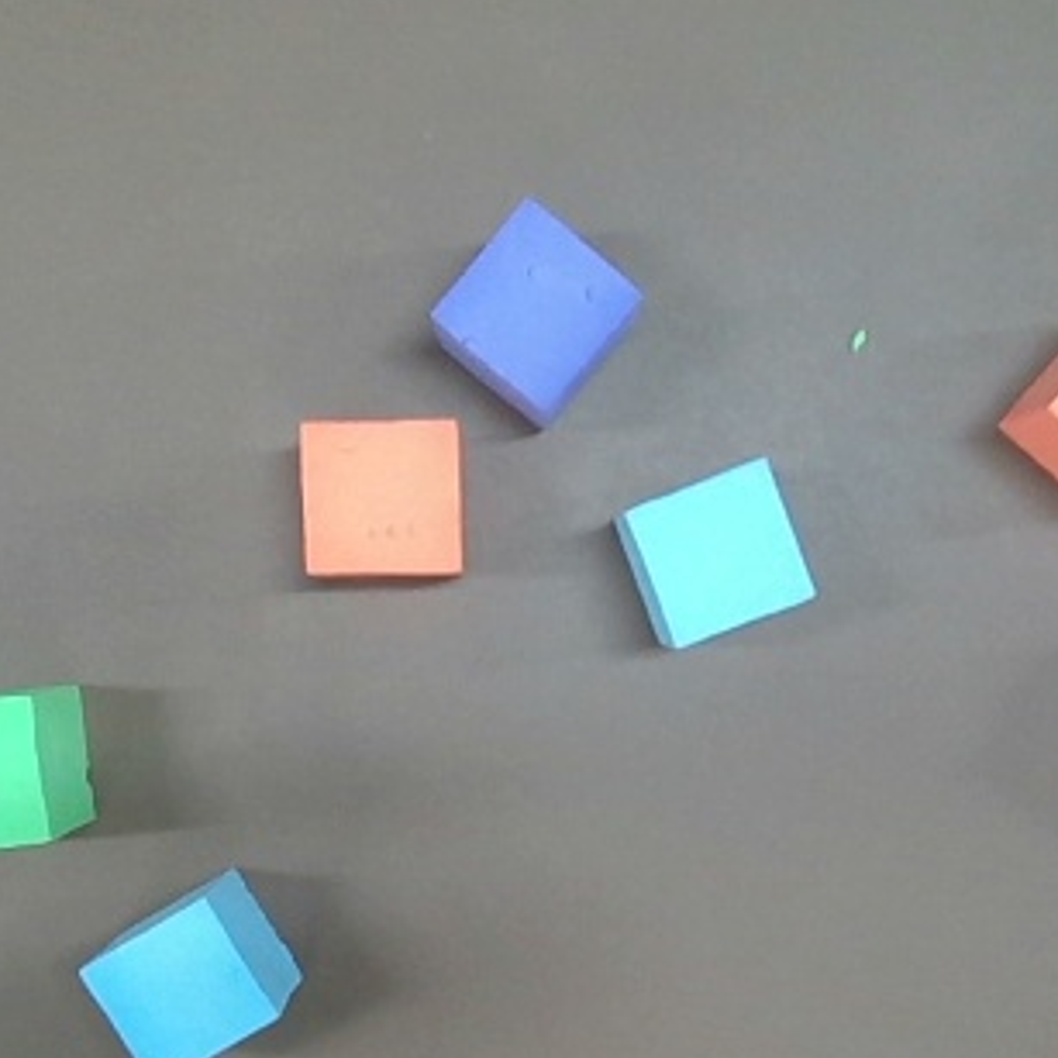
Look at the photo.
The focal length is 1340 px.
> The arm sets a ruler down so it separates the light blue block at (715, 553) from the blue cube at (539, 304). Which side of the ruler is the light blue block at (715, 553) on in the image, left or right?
right
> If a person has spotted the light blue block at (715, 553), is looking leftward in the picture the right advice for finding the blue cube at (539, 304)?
yes
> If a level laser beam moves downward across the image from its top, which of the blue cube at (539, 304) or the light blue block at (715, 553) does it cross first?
the blue cube
